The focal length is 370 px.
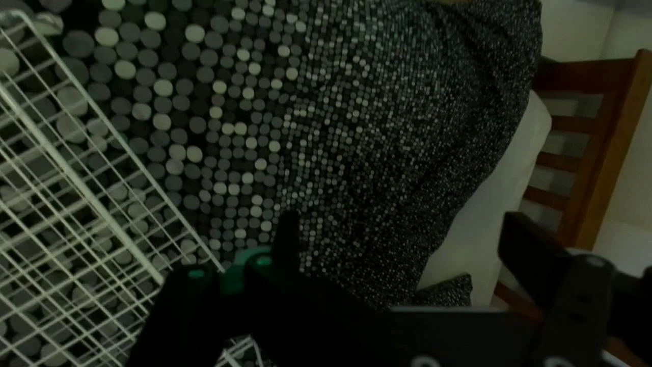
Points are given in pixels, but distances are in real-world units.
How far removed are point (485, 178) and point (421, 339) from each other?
83.0cm

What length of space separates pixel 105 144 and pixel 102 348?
1.219ft

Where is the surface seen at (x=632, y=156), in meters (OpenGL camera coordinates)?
(0.730, 0.068, -0.901)

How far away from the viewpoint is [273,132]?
0.716 m

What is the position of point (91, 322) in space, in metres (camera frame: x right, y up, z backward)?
(-0.396, -0.230, -0.625)

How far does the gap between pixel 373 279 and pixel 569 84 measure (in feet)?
2.308

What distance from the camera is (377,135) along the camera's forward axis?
30.39 inches

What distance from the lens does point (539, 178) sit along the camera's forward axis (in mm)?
1012

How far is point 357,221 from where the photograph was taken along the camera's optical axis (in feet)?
2.643

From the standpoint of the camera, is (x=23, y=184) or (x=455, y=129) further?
(x=455, y=129)

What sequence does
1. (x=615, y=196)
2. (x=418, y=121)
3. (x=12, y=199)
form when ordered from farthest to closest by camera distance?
(x=615, y=196) → (x=418, y=121) → (x=12, y=199)

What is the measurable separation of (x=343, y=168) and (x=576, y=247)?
615mm

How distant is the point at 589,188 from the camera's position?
88.6 centimetres

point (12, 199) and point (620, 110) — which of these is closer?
point (12, 199)

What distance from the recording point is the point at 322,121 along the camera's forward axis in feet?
2.445

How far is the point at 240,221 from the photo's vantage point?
0.735 m

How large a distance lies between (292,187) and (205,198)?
0.167 meters

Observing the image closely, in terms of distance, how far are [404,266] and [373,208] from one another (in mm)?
136

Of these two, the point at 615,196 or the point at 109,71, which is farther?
the point at 615,196

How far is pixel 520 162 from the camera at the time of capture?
0.932m

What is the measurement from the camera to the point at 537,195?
100.2 centimetres

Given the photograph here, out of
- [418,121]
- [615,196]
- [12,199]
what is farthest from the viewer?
[615,196]

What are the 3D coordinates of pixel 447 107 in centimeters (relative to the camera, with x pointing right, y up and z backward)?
(25.4, 16.7, -80.3)
